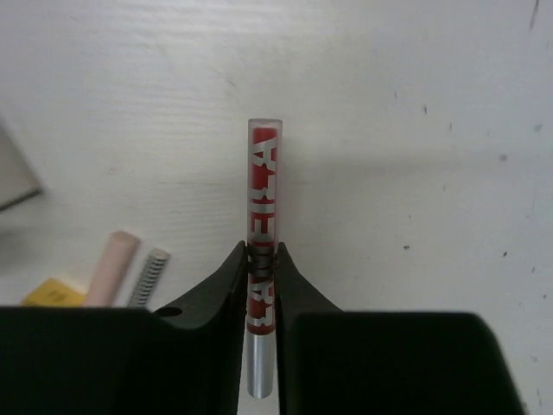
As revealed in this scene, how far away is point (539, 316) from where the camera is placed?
0.207m

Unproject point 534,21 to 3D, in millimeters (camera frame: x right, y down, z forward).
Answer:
(122, -90, 158)

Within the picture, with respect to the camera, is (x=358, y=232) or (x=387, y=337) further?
(x=358, y=232)

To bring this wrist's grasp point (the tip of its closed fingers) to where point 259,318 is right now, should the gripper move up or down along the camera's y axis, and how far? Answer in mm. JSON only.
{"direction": "down", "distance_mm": 29}

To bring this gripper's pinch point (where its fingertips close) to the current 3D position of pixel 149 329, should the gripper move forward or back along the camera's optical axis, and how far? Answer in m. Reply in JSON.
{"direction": "back", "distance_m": 0.112}

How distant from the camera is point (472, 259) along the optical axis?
193 mm

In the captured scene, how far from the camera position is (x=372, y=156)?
17.3 centimetres

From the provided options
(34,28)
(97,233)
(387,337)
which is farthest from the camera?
(97,233)

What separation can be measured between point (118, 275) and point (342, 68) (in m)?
0.158

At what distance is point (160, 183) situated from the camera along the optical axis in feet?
0.562

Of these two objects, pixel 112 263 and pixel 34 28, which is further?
pixel 112 263

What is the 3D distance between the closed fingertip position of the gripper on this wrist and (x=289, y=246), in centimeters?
3.8

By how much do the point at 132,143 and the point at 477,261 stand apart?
199 mm

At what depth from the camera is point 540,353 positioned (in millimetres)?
216

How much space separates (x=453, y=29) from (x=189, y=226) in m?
0.161

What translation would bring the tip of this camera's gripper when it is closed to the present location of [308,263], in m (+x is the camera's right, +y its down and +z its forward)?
(0.024, 0.012, 0.039)

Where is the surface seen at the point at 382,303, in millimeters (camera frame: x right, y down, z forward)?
(62, 53, 199)

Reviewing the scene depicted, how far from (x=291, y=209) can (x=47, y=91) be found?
129mm

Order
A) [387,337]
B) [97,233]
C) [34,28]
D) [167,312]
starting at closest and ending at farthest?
[387,337], [167,312], [34,28], [97,233]

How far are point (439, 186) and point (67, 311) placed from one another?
0.599ft

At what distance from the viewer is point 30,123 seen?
160 mm

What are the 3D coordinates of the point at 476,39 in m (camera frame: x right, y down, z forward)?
(0.095, -0.083, 0.159)

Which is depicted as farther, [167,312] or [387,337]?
[167,312]

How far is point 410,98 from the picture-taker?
16.6 centimetres

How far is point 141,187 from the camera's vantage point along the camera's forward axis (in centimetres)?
17.1

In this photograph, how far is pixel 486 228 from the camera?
18.8 centimetres

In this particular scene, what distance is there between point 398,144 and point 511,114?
59 millimetres
